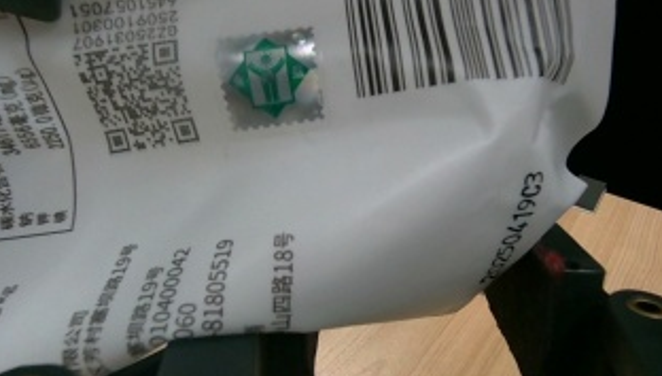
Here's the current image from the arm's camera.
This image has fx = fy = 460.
Which one is deeper in the image, pixel <431, 343> or pixel <571, 326>?
Answer:
pixel <431, 343>
How far from pixel <431, 343> is pixel <489, 134>?
Answer:
about 6.7 inches
the camera and pixel <622, 317> less than 6 inches apart? Write 1 for yes and 0 for no.
Answer:
1
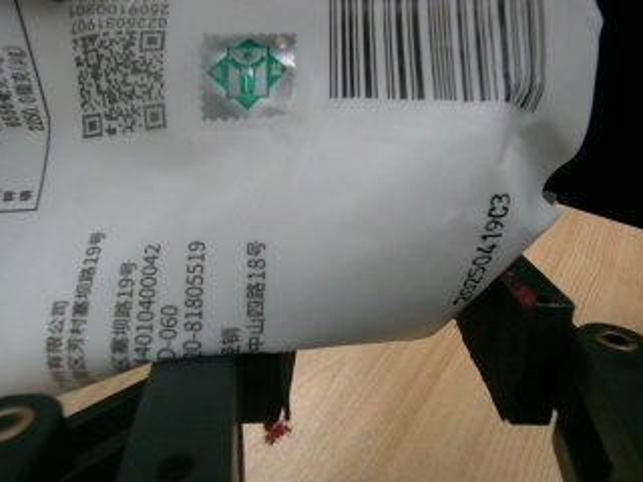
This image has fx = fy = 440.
Which one is deeper in the image, pixel <575, 67> or pixel <302, 406>?
Answer:
pixel <302, 406>
How far from pixel <517, 322> is pixel <302, 406>?
Answer:
about 5.2 inches
the camera and pixel <27, 163> less than 3.3 inches apart? Write 1 for yes and 0 for no.
Answer:
1
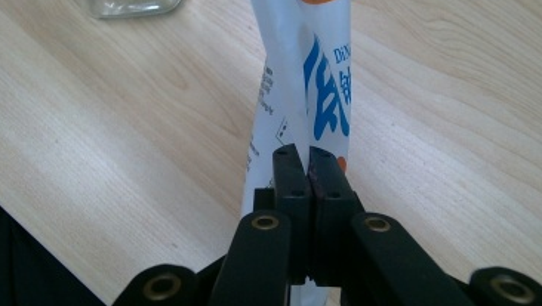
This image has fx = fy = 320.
Which one is deeper in the image, pixel <363, 274> or pixel <288, 77>?
Answer:
pixel <288, 77>
How far from pixel <5, 121> is pixel <482, 59>?
Answer:
about 12.9 inches
the camera and pixel <482, 59> less than 5 inches apart? Write 1 for yes and 0 for no.
Answer:
0
